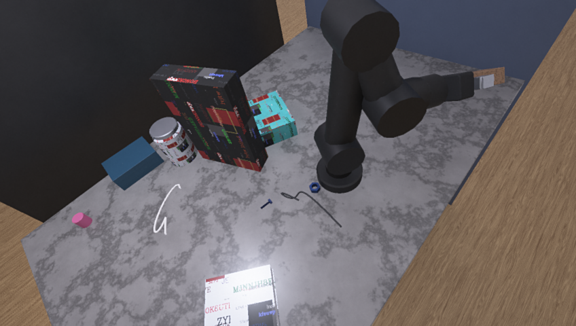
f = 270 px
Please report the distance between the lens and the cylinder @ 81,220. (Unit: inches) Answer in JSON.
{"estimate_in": 29.7}
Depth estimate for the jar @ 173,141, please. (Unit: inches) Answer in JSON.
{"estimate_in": 30.5}
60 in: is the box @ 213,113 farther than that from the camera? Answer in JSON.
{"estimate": false}
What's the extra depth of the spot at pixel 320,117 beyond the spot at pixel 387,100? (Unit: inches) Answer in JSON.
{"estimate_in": 16.9}
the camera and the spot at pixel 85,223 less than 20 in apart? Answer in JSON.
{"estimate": false}
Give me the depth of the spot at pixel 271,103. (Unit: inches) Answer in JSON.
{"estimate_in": 34.4}
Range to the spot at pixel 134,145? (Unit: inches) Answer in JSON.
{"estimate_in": 34.6}
